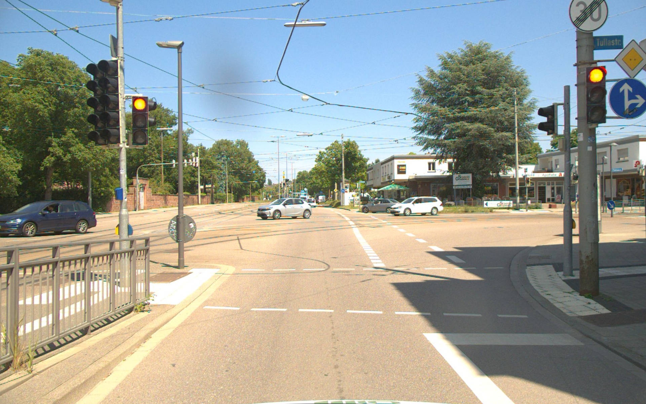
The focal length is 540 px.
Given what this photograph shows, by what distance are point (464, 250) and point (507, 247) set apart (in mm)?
1578

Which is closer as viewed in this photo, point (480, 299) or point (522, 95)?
point (480, 299)

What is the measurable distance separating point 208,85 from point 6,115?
37.6 metres

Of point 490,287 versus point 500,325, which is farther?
point 490,287

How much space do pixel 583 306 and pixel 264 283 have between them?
209 inches

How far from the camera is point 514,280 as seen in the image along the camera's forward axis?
10.1 m

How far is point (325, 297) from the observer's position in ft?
27.8

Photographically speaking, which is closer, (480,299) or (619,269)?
(480,299)

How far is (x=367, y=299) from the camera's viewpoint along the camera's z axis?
8410 millimetres

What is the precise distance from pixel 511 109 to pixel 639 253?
49155 millimetres

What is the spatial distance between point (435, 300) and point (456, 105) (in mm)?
56336

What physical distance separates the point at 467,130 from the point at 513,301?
56.1m

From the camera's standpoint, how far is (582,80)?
8.33 meters

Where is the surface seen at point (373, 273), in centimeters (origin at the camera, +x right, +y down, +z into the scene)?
(92, 145, 1104)

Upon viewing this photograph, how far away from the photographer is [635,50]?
27.0 feet

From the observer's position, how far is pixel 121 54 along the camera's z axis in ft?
30.4

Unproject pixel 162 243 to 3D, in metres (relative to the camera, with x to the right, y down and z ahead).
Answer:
(-5.80, 1.48, 19.01)

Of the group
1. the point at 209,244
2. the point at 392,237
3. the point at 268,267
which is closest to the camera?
the point at 268,267

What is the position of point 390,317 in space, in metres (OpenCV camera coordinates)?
(0.82, 1.49, 7.14)

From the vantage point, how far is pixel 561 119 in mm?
10310

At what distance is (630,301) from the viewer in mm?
7767

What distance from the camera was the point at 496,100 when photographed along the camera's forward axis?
60.1 m

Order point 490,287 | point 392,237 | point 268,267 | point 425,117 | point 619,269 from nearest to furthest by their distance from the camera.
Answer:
point 490,287 → point 619,269 → point 268,267 → point 392,237 → point 425,117
